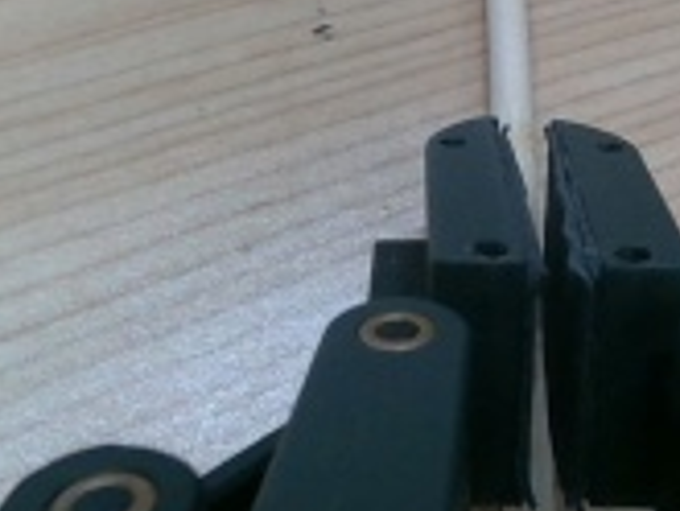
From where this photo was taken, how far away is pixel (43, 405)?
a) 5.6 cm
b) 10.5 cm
b
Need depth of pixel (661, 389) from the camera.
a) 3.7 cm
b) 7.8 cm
b
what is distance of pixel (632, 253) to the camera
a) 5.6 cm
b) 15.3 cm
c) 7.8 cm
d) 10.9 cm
c
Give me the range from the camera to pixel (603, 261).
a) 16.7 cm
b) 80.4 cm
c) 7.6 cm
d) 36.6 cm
c
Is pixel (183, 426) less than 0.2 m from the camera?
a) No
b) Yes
b
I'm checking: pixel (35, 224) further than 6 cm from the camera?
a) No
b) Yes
b
